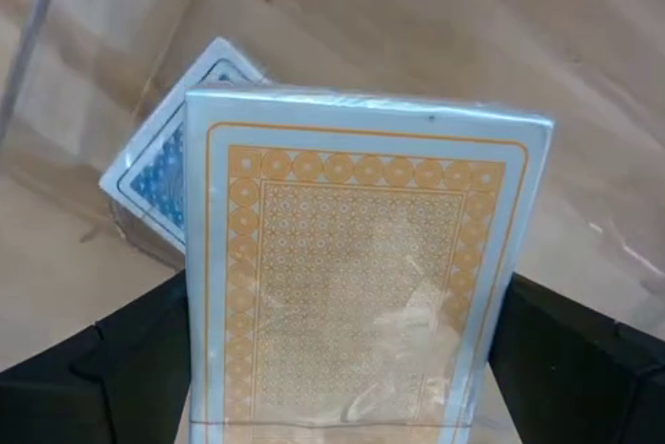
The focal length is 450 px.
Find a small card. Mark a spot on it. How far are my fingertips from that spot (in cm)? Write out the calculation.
Where the fingertips would meet: at (341, 284), depth ≈ 11.0 cm
Small card: at (361, 194), depth ≈ 8.5 cm
Ahead = object depth - fingertip depth = 8.5 - 11.0 = -2.5 cm
Right of the fingertips ≈ 0.2 cm
Down from the fingertips ≈ -2.1 cm
Distance = sqrt(ahead^2 + right^2 + down^2) = sqrt((-2.5)^2 + 0.2^2 + (-2.1)^2) = 3.3 cm
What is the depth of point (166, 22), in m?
0.154
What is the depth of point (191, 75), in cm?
15.7
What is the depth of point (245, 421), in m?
0.100
